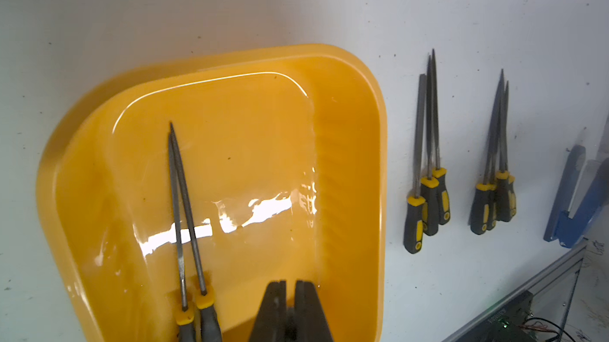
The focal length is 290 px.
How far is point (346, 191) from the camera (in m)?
0.21
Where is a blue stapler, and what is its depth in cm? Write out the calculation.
Position in the image: (575, 209)
Edges: (562, 246), (598, 162)
Apparent span = √((598 − 562)² + (246 − 162)²) = 91 px
True span ≈ 13.9 cm
Distance = focal length × true span ÷ apparent span = 290 × 13.9 ÷ 91 = 44.3 cm
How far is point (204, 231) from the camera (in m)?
0.21
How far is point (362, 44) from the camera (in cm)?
23.2
